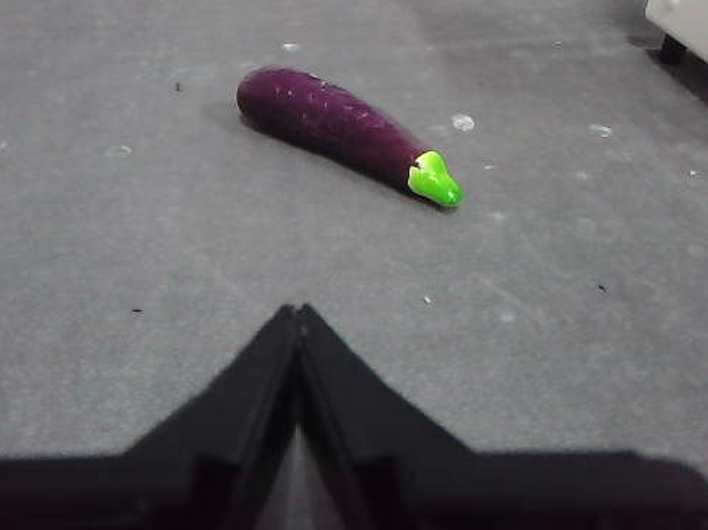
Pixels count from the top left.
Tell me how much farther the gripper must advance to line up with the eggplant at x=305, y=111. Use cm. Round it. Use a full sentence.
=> The along-axis distance from the fingertips to the eggplant at x=305, y=111 works out to 30 cm.
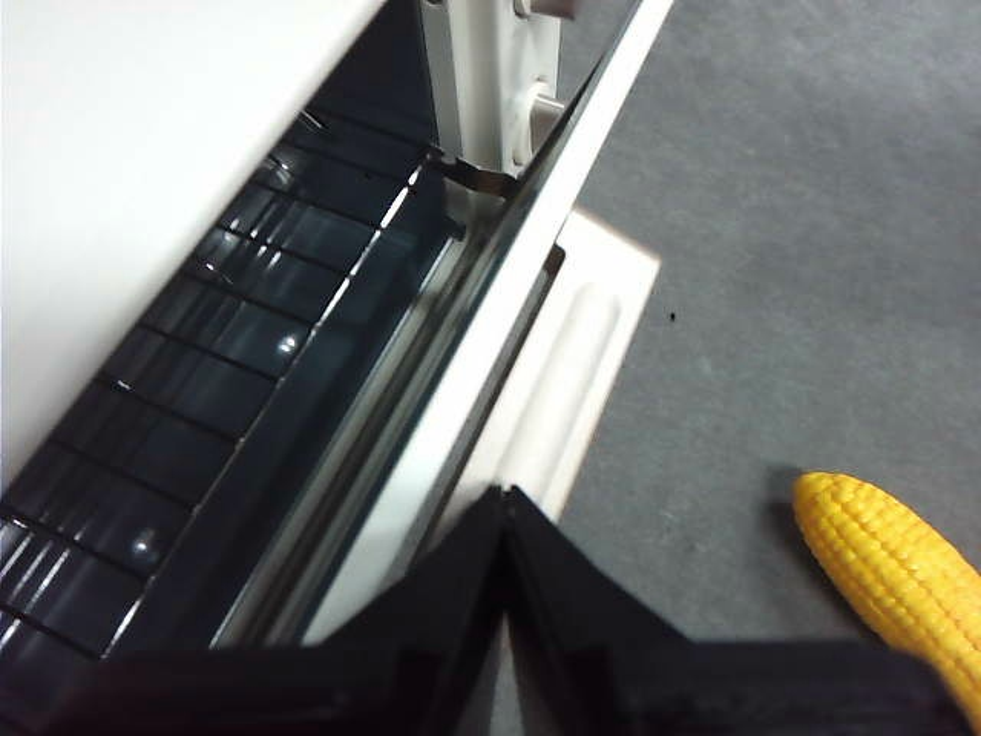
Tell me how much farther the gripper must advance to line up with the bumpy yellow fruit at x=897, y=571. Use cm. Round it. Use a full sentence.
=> The along-axis distance from the fingertips to the bumpy yellow fruit at x=897, y=571 works out to 11 cm.
